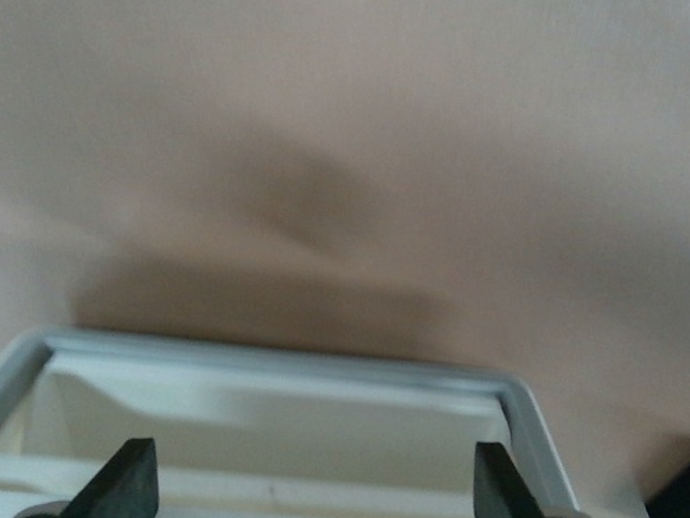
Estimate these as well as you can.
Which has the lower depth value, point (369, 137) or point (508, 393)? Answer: point (369, 137)
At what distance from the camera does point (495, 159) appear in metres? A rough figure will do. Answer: ~0.25 metres
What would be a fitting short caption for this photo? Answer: Gripper over a pale container
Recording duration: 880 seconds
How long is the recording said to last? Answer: The recording is said to last 880 seconds.
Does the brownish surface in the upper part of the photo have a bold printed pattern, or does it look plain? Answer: It looks plain, with only soft shadows across it.
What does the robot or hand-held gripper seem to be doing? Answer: It seems to be positioned over a pale, open container, perhaps to reach into it, though the exact task isn't clear.
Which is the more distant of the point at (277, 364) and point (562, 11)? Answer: the point at (277, 364)
